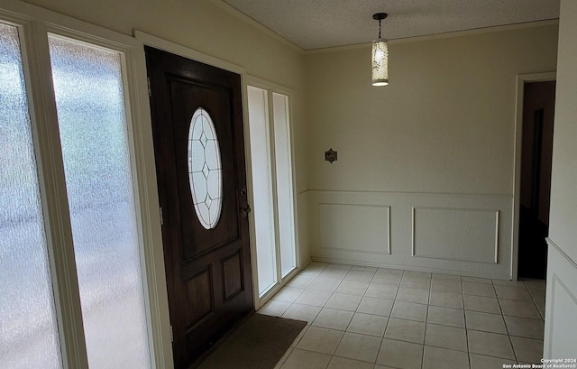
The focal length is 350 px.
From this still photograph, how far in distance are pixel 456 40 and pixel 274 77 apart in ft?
6.25

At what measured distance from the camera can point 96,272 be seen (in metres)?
1.79

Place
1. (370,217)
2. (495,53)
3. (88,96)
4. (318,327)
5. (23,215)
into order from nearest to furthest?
(23,215) → (88,96) → (318,327) → (495,53) → (370,217)

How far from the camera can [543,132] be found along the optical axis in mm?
5590

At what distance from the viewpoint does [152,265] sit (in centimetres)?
206

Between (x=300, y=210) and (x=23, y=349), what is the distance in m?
2.99

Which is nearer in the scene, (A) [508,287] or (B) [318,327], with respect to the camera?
(B) [318,327]

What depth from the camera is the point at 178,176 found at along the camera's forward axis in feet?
7.41

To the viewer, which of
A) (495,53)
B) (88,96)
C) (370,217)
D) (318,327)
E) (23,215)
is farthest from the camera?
(370,217)

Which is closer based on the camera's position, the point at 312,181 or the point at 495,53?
the point at 495,53

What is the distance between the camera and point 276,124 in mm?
3740

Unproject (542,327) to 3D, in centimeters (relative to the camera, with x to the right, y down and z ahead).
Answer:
(197, 111, 273)

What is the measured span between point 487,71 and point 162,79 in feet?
10.3

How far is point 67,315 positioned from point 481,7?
11.7 feet

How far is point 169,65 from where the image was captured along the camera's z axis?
2164 millimetres

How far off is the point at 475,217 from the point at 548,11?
6.52ft

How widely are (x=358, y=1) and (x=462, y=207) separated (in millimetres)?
2359

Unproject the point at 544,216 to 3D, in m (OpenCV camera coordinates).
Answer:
(4.03, 0.51, 5.55)

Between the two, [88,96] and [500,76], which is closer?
[88,96]

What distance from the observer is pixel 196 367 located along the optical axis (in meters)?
2.37

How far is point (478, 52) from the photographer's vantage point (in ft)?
11.6

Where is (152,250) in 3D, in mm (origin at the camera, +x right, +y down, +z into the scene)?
(-794, 385, 2062)

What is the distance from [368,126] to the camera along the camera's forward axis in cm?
401
